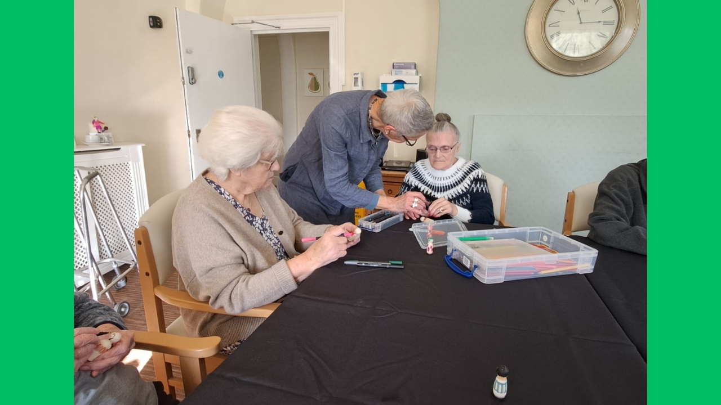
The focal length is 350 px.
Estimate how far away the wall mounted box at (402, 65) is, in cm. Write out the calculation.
Edges: (392, 65), (416, 65)
Real span ≈ 21.0 cm
Span in pixels = 416 - 392 = 24 px
Depth = focal length * real span / span in pixels = 350 * 21.0 / 24 = 306.2 cm
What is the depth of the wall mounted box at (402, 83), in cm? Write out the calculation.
Edges: (379, 83), (420, 83)
Real span ≈ 35.8 cm
Span in pixels = 420 - 379 = 41 px
Depth = focal length * real span / span in pixels = 350 * 35.8 / 41 = 305.6 cm
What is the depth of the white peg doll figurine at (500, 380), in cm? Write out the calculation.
Edges: (502, 364), (499, 399)
Real span ≈ 5.8 cm
Span in pixels = sqrt((502 - 499)^2 + (399 - 364)^2) = 35 px
Depth = focal length * real span / span in pixels = 350 * 5.8 / 35 = 58.0 cm
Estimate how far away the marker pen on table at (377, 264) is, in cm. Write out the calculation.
Edges: (344, 263), (403, 264)
Real span ≈ 18.7 cm
Span in pixels = sqrt((403 - 344)^2 + (264 - 263)^2) = 59 px
Depth = focal length * real span / span in pixels = 350 * 18.7 / 59 = 110.9 cm
